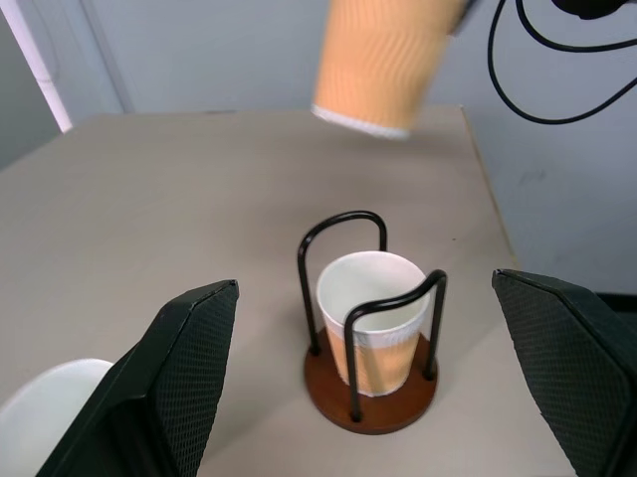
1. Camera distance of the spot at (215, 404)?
Roughly 8.3 cm.
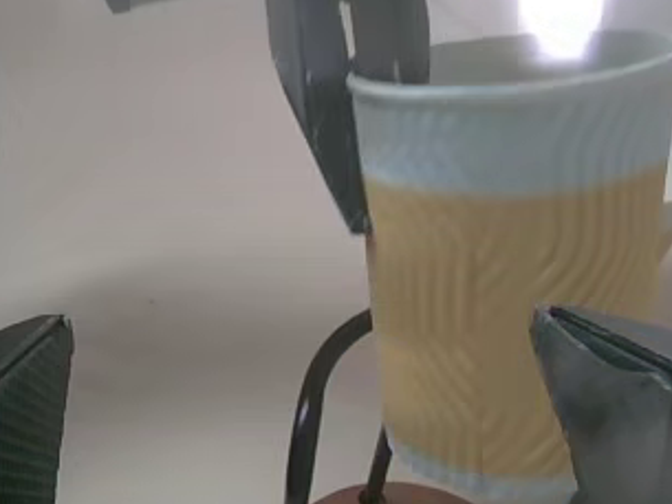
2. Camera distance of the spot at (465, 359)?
Roughly 20.6 cm.
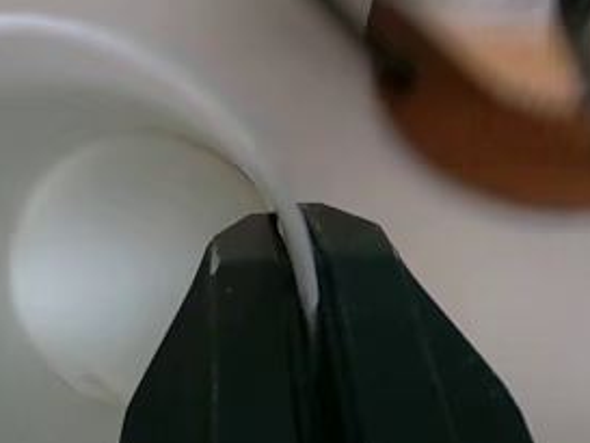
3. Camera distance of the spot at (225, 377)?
Roughly 6.8 cm.
